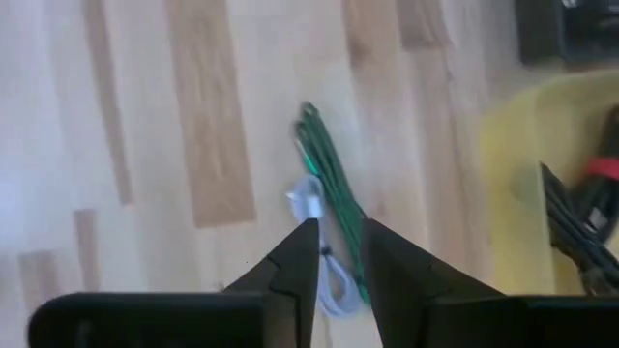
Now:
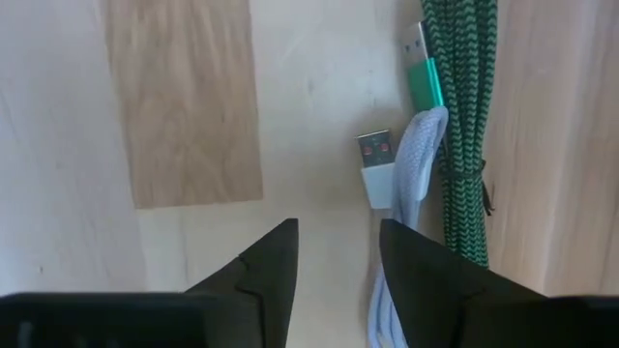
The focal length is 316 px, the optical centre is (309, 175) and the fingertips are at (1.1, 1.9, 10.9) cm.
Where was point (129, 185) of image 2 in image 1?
[192, 215]
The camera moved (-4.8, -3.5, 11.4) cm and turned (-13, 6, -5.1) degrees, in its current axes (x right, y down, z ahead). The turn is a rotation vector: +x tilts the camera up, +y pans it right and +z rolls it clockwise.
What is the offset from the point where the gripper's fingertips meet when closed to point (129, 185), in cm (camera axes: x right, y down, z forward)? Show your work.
Same point in image 1: (192, 215)
Lens distortion: small
Corrected for the turn = (192, 215) rotated by (13, -6, 5.1) degrees = (152, 131)
Parallax in y = 131 - 185 = -54 px
Pixels from centre = 131 - 175 = -44 px
Depth = (focal length × move down - pixels from centre × move ahead) / parallax = (316 × (-3.5) - (-44) × 11.4) / (-54) = (-1106 - (-501.6)) / (-54) = -604.4 / (-54) = 11.2 cm
Right of the camera = (x - centre x) × depth / focal length = (129 - 309) × 11.2 / 316 = -6.4 cm
Down from the camera = (y - centre y) × depth / focal length = (185 - 175) × 11.2 / 316 = 0.4 cm
Offset = (right, down, depth) - fingertips = (-6.4, 0.4, 11.2) - (1.1, 1.9, 10.9) = (-7.5, -1.5, 0.3) cm
Would the fingertips close on that exact spot? no
